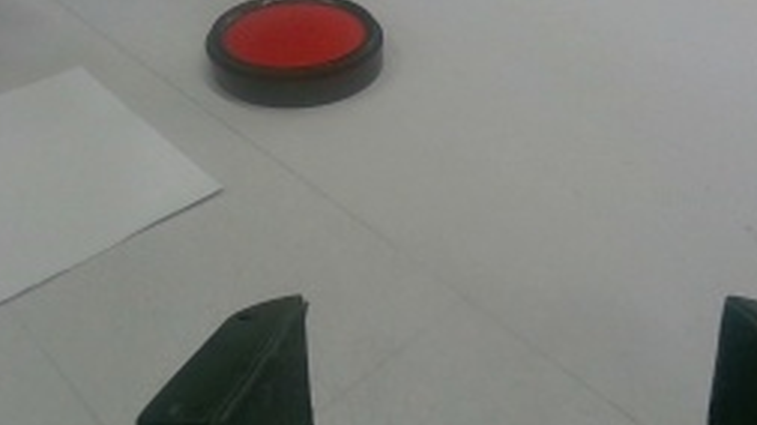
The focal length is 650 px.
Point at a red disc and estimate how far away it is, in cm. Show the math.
Location: (294, 34)
Edge pixels: (222, 34), (366, 34)
Size in pixels = 366 - 222 = 144 px
Physical size ≈ 5.6 cm
Depth = focal length * physical size / size in pixels = 650 * 5.6 / 144 = 25.3 cm
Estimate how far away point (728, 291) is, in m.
0.189
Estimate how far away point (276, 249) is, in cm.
19.4
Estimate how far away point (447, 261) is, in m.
0.193
